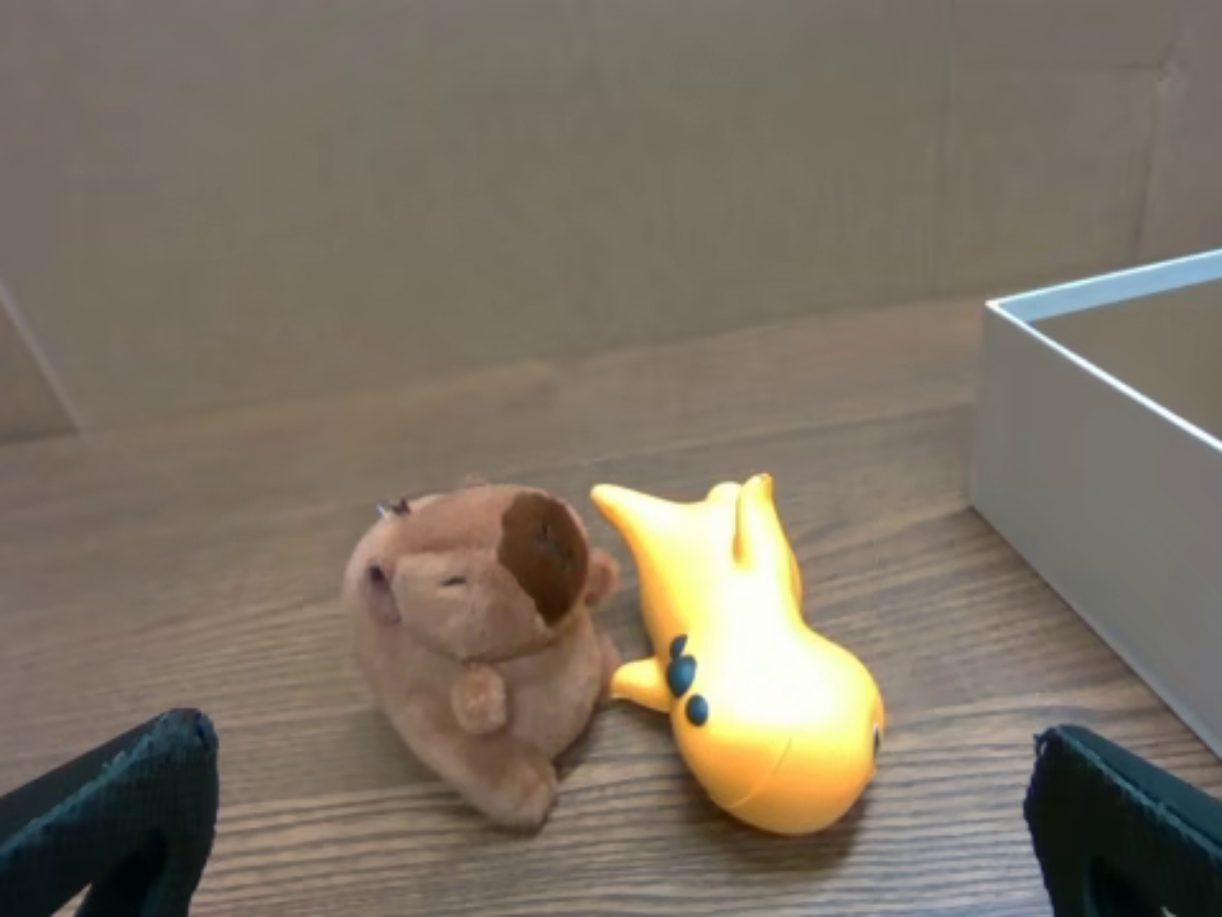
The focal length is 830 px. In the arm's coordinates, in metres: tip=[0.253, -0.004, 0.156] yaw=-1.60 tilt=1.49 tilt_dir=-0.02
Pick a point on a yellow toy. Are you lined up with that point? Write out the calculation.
Yellow toy: at (762, 689)
Where the gripper would land if lowered vertically: below the image
Error right in the image ≈ 0.023 m
Error up in the image ≈ 0.106 m
Image right, in the arm's axes = (cos(yaw), sin(yaw)) = (cos(-1.60), sin(-1.60)) = (-0.029, -1.000)
Image up, in the arm's axes = (-sin(yaw), cos(yaw)) = (1.000, -0.029)
Move = error right · image right + error up · image up = 0.023 · (-0.029, -1.000) + 0.106 · (1.000, -0.029) = (0.105, -0.026) m
Goal = tip + move = (0.253, -0.004) + (0.105, -0.026) = (0.358, -0.030) m
Length of the move = √(0.105² + (-0.026)²) = 0.108 m
Lined up (within 0.02 m)? 0.108 ≥ 0.02, so no
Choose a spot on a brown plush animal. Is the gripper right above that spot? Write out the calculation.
Brown plush animal: at (479, 576)
Where the gripper would land if lowered vertically: below the image
Error right in the image ≈ -0.056 m
Error up in the image ≈ 0.128 m
Image right, in the arm's axes = (cos(yaw), sin(yaw)) = (cos(-1.60), sin(-1.60)) = (-0.029, -1.000)
Image up, in the arm's axes = (-sin(yaw), cos(yaw)) = (1.000, -0.029)
Move = error right · image right + error up · image up = -0.056 · (-0.029, -1.000) + 0.128 · (1.000, -0.029) = (0.130, 0.052) m
Goal = tip + move = (0.253, -0.004) + (0.130, 0.052) = (0.383, 0.048) m
Length of the move = √(0.130² + 0.052²) = 0.140 m
Lined up (within 0.02 m)? 0.140 ≥ 0.02, so no
